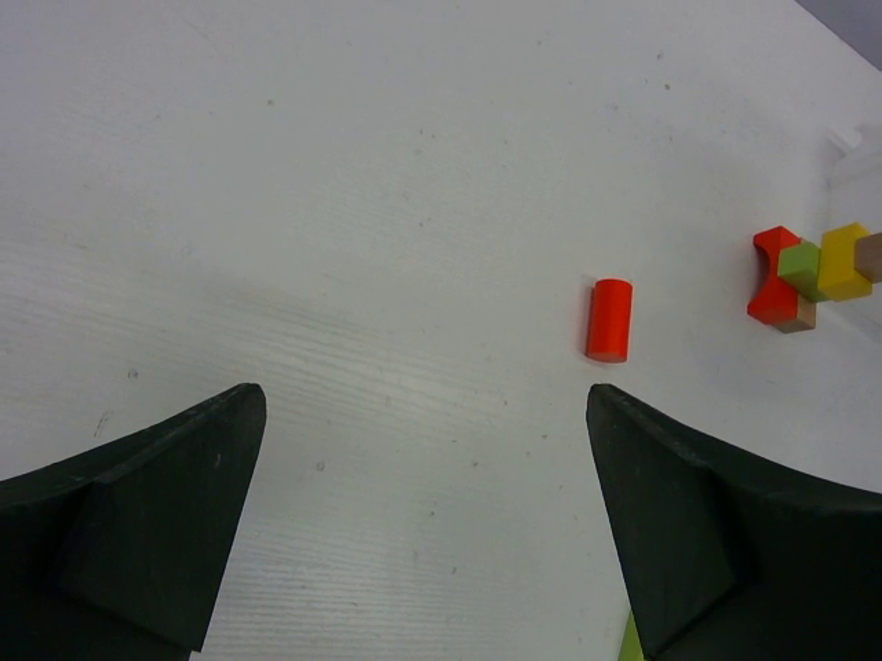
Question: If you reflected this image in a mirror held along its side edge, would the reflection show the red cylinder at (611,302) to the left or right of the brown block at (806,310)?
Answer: Right

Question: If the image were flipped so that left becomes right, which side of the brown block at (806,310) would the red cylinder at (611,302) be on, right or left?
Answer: Right

